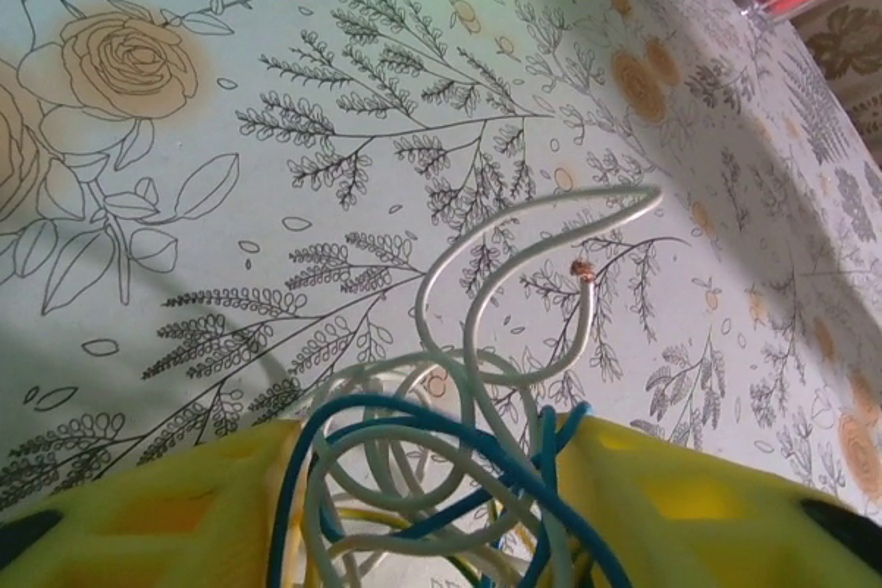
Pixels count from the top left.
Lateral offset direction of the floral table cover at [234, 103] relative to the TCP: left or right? Left.
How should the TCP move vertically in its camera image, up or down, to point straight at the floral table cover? Up.
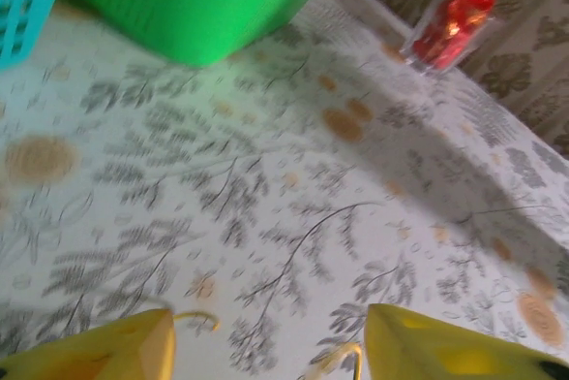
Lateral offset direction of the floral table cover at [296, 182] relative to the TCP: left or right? Right.
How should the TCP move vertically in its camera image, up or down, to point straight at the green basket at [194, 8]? Up.
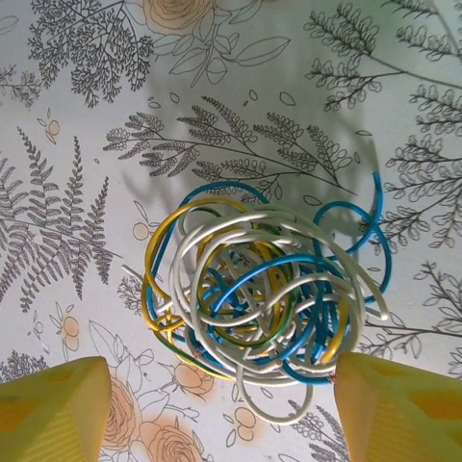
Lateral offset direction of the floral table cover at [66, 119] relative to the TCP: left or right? Left.
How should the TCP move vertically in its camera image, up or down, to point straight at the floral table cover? Up.
